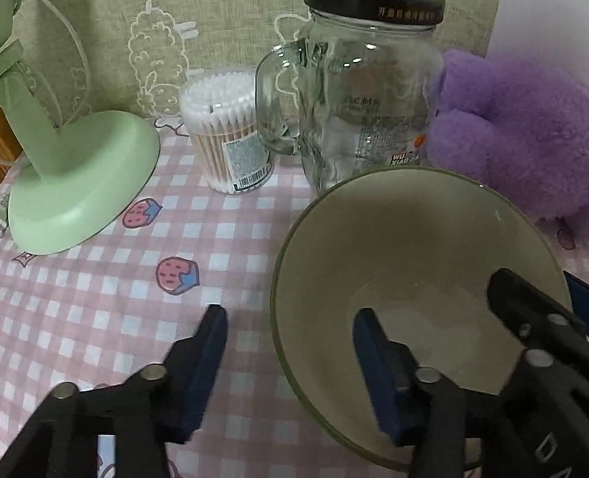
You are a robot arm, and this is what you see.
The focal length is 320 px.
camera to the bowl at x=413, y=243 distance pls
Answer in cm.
14.7 cm
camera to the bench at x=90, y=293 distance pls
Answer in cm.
17.8 cm
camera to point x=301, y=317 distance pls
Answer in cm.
10.7 cm
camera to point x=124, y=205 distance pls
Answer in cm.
21.8 cm
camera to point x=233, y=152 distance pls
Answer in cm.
19.0 cm
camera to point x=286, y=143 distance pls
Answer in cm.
19.5 cm
